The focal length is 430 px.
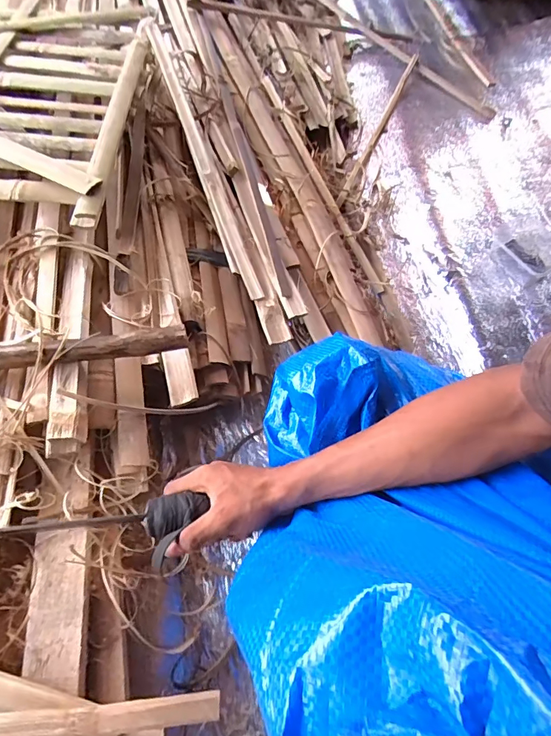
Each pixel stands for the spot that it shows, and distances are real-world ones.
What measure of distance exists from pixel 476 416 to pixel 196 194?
52.1 centimetres

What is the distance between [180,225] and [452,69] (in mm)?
751

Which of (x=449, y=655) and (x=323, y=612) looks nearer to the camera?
(x=449, y=655)

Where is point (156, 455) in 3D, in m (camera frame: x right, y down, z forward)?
(-0.162, 0.119, 0.588)

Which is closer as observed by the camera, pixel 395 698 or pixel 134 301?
pixel 395 698

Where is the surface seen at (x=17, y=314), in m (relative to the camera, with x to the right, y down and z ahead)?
(-0.301, -0.063, 0.503)

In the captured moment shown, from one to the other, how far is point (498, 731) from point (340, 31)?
1177mm

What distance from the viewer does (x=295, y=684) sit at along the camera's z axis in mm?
186

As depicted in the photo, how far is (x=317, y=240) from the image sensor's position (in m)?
0.692

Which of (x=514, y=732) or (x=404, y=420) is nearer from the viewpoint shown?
(x=514, y=732)

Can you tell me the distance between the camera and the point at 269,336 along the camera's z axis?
0.572m

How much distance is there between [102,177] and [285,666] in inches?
22.51

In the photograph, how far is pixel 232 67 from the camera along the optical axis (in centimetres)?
83.0

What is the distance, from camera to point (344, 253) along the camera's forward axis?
27.33 inches

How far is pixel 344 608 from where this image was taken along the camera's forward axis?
195mm

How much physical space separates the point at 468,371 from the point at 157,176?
549 millimetres

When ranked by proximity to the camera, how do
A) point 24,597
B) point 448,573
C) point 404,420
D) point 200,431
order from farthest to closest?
point 200,431 → point 24,597 → point 404,420 → point 448,573

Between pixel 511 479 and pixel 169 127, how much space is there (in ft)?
2.325

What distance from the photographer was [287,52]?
2.902 ft

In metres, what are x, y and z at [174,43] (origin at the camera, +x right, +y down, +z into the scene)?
(-0.195, -0.627, 0.834)

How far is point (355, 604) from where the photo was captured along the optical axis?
0.632ft

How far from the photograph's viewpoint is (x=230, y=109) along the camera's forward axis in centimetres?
75.9

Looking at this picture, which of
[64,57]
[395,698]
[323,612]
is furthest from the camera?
[64,57]
